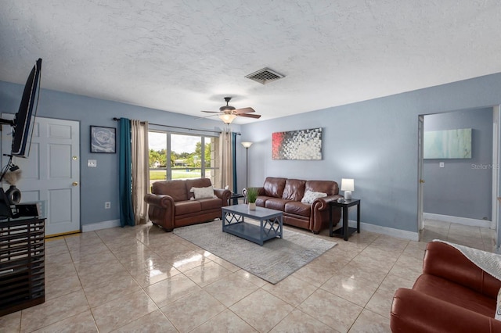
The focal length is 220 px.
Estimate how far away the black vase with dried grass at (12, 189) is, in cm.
223.2
